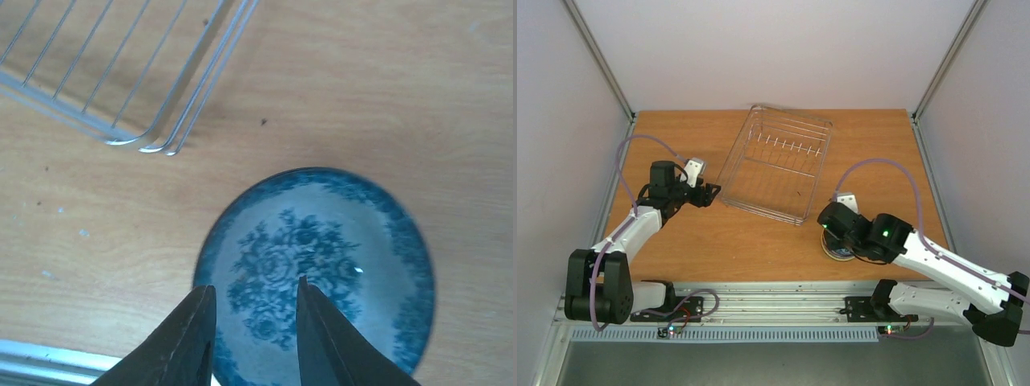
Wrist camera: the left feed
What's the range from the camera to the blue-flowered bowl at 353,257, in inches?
7.2 in
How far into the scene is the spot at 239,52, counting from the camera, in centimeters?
29.2 cm
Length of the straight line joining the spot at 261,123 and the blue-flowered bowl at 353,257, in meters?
0.149 m
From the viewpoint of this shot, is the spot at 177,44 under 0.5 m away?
Yes
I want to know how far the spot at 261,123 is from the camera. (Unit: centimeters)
28.2 cm
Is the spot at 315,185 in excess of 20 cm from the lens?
No
